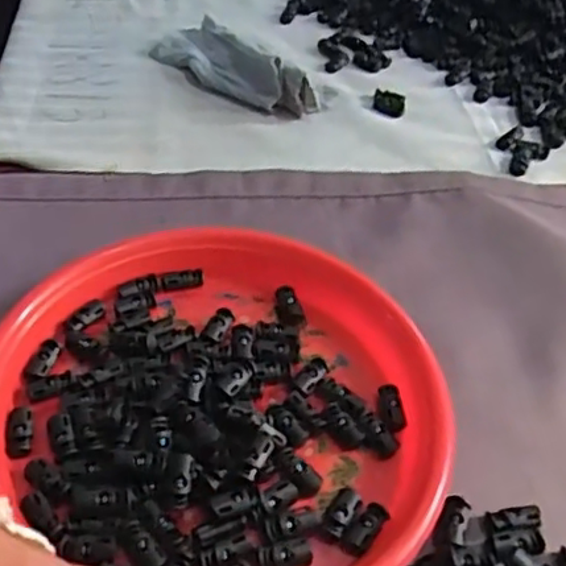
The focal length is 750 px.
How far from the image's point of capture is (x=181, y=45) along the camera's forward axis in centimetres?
71.3

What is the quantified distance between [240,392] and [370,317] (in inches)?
3.72

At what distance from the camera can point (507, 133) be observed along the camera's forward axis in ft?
2.133

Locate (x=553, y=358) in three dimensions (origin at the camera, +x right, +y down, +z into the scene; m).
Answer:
(0.164, 0.045, 0.469)

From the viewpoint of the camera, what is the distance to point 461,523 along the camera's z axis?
392mm

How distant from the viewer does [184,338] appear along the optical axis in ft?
1.490

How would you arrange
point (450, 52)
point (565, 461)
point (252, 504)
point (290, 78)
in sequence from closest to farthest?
point (252, 504) < point (565, 461) < point (290, 78) < point (450, 52)

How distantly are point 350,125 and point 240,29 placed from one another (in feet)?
0.630

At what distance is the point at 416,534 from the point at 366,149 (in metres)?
0.348

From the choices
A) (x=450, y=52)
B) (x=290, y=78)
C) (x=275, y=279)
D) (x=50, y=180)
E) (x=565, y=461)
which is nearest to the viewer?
(x=565, y=461)

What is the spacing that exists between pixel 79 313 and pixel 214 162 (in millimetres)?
190

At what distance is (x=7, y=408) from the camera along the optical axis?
0.414m

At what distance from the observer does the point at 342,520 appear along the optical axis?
0.386 meters

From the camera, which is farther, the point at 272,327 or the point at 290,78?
the point at 290,78

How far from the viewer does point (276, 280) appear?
492 millimetres

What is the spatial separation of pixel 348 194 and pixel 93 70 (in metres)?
0.289

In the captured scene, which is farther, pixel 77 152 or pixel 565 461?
pixel 77 152

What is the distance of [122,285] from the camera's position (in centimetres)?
47.9

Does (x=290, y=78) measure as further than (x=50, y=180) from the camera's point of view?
Yes

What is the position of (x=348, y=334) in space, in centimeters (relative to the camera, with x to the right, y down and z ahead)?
(4.0, 3.2, 46.7)

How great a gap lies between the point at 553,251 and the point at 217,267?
0.232 metres

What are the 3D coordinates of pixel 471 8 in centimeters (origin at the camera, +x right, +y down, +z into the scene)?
(18.8, -27.5, 75.6)

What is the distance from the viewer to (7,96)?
63.2 cm
